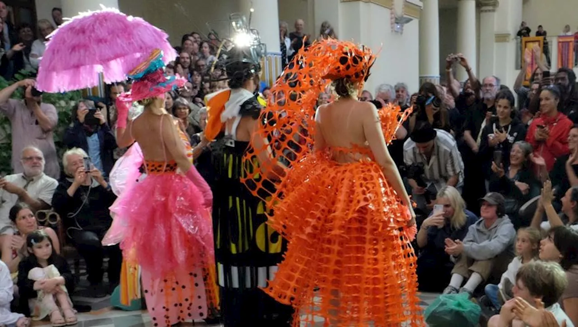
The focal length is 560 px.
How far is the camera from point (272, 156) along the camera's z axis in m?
3.16

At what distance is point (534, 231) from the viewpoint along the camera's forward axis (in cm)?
365

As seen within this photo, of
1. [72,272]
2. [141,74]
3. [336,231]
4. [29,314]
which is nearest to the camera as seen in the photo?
[336,231]

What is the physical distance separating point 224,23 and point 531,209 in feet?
10.1

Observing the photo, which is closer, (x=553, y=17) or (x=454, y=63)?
(x=454, y=63)

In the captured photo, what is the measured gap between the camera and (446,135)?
15.8 ft

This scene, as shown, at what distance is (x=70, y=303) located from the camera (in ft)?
14.4

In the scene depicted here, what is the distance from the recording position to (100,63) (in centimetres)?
334

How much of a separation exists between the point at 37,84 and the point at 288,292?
6.63 ft

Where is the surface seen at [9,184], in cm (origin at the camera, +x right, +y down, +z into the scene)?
(-241, 18, 482)

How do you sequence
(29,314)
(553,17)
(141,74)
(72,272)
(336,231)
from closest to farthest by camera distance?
(336,231), (141,74), (29,314), (72,272), (553,17)

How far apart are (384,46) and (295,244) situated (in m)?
7.81

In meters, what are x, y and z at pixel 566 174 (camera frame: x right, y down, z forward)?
(2.18, 0.09, 4.40)

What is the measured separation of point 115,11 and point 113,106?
2.46m

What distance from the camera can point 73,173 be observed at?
4.93 meters

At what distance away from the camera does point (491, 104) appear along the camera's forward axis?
20.0 feet

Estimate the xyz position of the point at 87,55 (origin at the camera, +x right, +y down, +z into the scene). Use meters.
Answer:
(-1.19, -0.63, 3.30)

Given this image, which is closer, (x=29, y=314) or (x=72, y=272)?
(x=29, y=314)

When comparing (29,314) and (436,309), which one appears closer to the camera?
(436,309)

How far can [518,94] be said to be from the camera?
24.7ft

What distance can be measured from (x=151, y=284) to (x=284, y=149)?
50.8 inches

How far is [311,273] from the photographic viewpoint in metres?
2.96

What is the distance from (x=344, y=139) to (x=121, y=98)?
1623 mm
